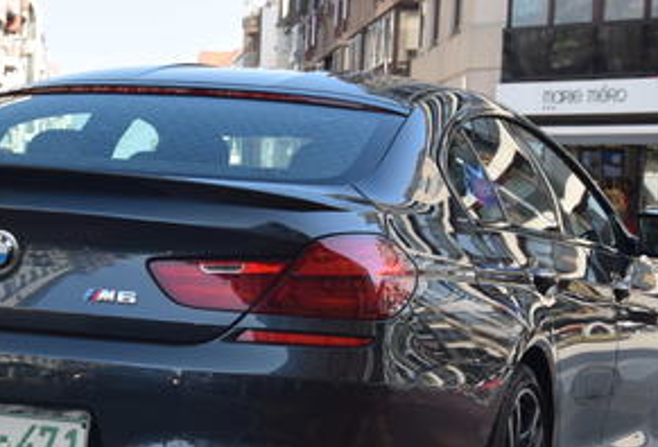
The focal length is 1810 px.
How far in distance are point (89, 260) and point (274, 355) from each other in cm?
48

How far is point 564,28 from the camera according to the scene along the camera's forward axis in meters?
37.4

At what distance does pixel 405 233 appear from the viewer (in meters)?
4.32

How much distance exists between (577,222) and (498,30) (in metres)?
33.4

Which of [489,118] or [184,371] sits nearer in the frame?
[184,371]

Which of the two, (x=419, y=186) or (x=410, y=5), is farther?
(x=410, y=5)

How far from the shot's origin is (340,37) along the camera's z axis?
62.2m

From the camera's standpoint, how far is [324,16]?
6781 centimetres

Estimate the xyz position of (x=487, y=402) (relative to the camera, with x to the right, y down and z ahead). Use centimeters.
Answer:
(38, 43, 436)

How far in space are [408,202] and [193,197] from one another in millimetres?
629

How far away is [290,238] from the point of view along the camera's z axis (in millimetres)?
4007

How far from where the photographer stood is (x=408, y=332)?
4.11 metres

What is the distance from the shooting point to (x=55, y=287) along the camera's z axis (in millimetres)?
4044

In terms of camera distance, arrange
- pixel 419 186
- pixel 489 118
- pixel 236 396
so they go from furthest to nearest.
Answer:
pixel 489 118 > pixel 419 186 > pixel 236 396

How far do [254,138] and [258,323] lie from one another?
0.92 m

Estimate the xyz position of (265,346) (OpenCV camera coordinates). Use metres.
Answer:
(-0.14, 0.27, 3.94)

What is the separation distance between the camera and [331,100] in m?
5.02

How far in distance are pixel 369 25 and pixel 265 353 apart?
169 ft

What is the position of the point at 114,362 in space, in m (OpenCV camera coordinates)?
(-0.47, 0.30, 3.94)

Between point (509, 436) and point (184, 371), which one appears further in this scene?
point (509, 436)

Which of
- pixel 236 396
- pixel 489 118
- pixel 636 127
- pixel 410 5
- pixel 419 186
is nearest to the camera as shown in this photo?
pixel 236 396

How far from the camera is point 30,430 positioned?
4002 millimetres

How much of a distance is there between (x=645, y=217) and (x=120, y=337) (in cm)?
307
